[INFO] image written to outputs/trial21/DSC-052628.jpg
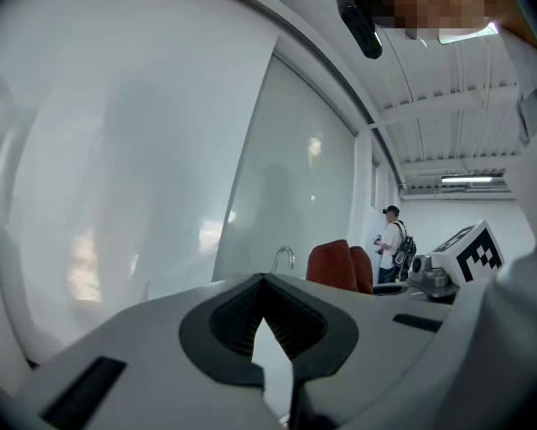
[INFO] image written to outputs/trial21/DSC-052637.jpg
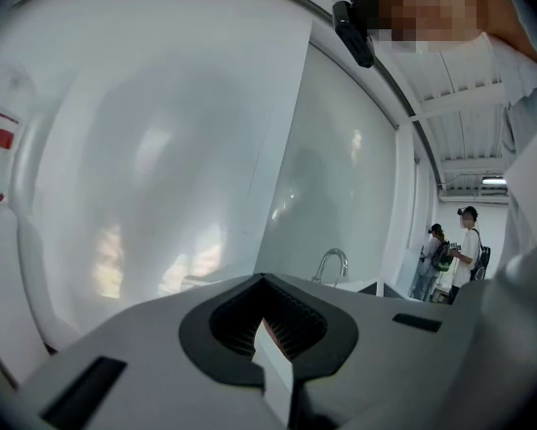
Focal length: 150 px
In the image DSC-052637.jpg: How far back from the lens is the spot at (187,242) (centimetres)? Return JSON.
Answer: {"estimate_cm": 43.0}
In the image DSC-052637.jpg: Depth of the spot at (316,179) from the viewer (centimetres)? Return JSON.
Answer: {"estimate_cm": 83.8}
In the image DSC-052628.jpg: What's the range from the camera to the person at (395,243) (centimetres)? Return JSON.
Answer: {"estimate_cm": 183.9}
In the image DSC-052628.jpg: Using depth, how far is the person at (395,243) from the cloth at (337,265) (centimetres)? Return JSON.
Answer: {"estimate_cm": 253.1}
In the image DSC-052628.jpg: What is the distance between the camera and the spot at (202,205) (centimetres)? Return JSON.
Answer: {"estimate_cm": 54.6}
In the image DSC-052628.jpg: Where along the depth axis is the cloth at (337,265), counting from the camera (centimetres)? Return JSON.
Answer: {"estimate_cm": 15.2}
